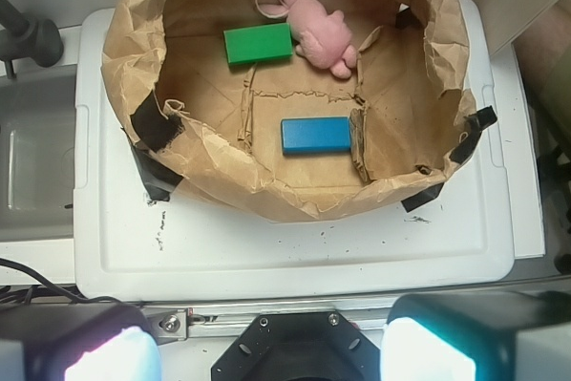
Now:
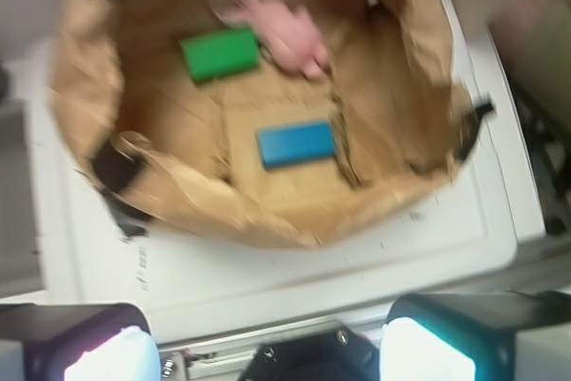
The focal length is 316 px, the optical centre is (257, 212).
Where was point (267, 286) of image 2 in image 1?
[271, 263]
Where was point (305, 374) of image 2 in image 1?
[294, 346]
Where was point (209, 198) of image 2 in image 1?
[230, 162]
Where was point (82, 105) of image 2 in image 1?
[132, 71]
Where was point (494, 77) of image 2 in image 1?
[513, 97]
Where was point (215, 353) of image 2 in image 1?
[215, 317]
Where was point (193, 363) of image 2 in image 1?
[194, 323]
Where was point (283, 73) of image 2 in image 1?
[312, 69]
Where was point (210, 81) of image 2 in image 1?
[245, 69]
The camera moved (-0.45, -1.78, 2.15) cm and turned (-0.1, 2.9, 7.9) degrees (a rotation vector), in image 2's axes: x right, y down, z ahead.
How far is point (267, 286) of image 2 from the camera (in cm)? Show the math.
In image 1: (271, 263)
Lens distortion: small
Without the rotation = (271, 263) rotated by (0.1, -2.9, -7.9) degrees = (262, 261)
Disparity in y = 261 - 286 = -25 px
Pixels from centre = 261 - 212 = 49 px
Depth = (focal length · move down - pixels from centre · move ahead) / disparity = (316 · (-1.78) - 49 · 2.15) / (-25) = (-562.48 - 105.35) / (-25) = -667.83 / (-25) = 26.7 cm
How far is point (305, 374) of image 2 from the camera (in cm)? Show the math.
In image 1: (294, 346)
Lens distortion: small
Without the rotation = (294, 346) rotated by (0.1, -2.9, -7.9) degrees = (296, 339)
Disparity in y = 339 - 374 = -35 px
Pixels from centre = 339 - 212 = 127 px
Depth = (focal length · move down - pixels from centre · move ahead) / disparity = (316 · (-1.78) - 127 · 2.15) / (-35) = (-562.48 - 273.05) / (-35) = -835.53 / (-35) = 23.9 cm
